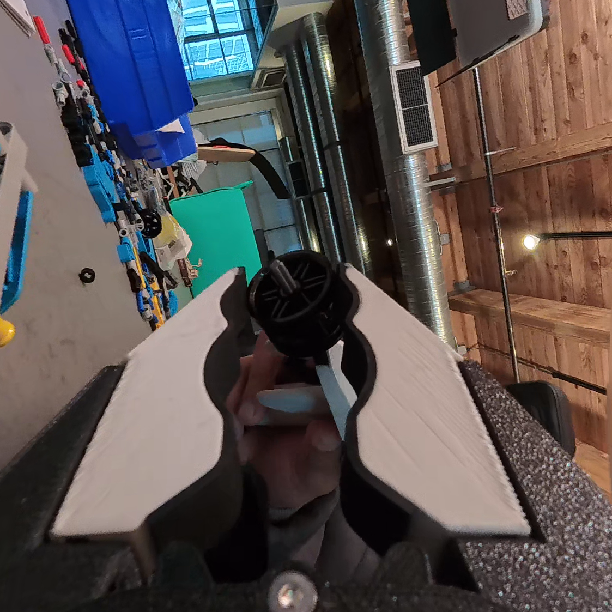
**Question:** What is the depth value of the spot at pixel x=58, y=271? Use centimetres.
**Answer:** approximately 20.5cm

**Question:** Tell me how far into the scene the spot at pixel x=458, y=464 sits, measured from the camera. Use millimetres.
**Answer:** approximately 72mm

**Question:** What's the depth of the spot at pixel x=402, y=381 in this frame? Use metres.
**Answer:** approximately 0.089m

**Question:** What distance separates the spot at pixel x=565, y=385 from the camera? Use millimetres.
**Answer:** approximately 3738mm

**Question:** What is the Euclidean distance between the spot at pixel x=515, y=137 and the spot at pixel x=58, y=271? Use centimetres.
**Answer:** approximately 410.2cm

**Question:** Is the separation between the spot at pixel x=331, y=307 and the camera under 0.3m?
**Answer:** yes

